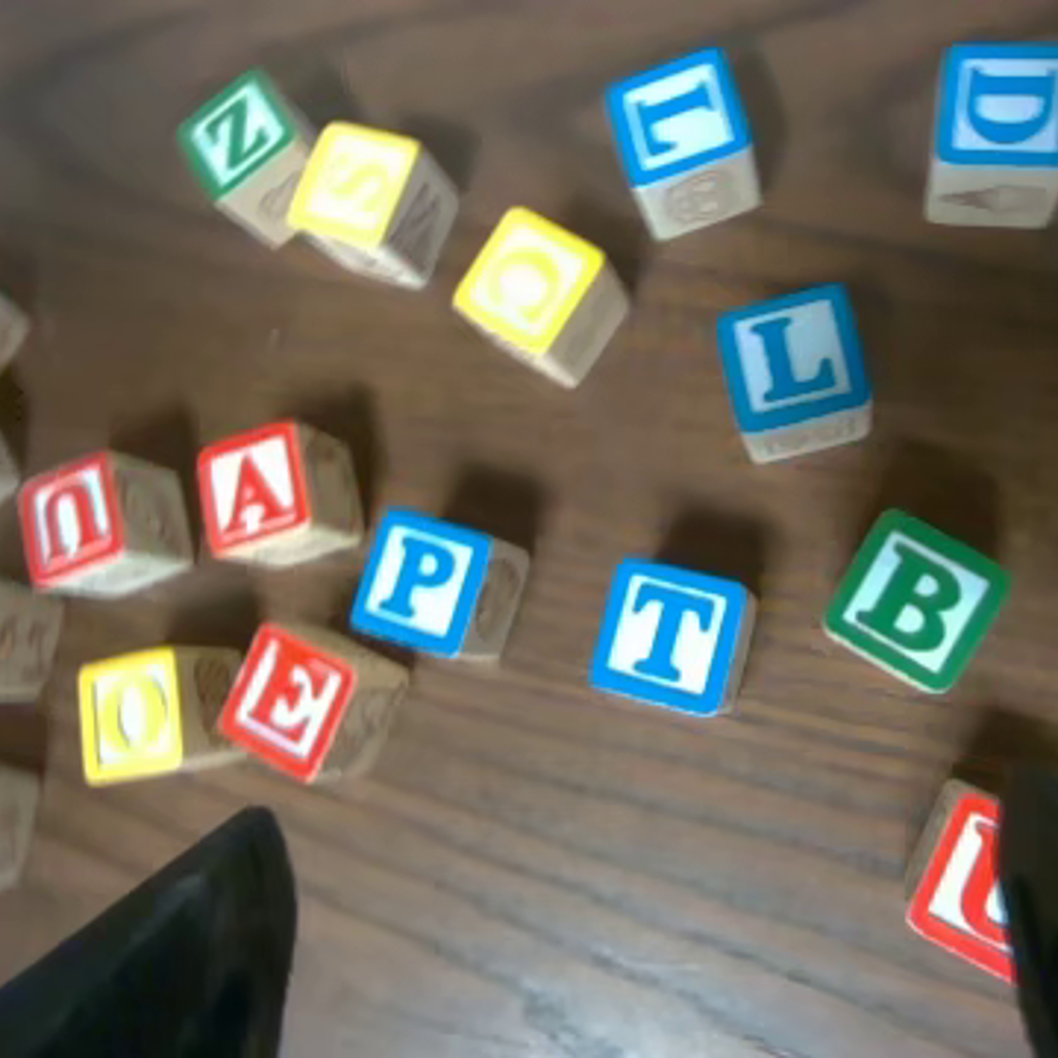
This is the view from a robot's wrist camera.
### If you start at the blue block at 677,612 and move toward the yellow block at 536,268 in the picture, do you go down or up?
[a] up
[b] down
a

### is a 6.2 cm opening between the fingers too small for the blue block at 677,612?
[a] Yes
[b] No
b

